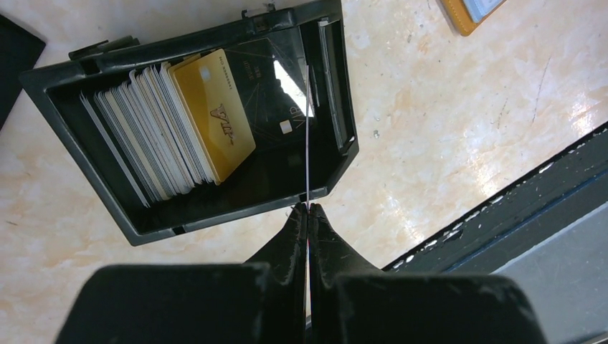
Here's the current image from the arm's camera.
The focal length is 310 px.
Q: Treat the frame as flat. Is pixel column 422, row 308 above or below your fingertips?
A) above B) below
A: B) below
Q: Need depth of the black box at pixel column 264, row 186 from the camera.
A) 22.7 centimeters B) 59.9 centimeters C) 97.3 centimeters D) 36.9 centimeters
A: A) 22.7 centimeters
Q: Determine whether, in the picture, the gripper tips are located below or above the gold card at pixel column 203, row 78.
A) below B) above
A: A) below
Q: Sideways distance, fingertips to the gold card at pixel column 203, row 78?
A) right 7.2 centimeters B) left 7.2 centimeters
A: B) left 7.2 centimeters
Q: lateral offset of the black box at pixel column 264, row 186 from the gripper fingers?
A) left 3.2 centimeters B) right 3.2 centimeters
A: A) left 3.2 centimeters
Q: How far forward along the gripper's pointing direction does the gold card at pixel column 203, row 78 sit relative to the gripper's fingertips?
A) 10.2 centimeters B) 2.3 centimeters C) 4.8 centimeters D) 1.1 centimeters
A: A) 10.2 centimeters
